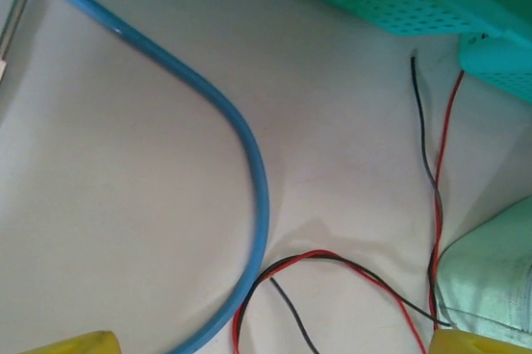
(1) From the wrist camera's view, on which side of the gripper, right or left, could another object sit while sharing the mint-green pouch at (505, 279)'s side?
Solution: right
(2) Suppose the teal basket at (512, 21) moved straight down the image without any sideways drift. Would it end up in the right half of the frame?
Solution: yes
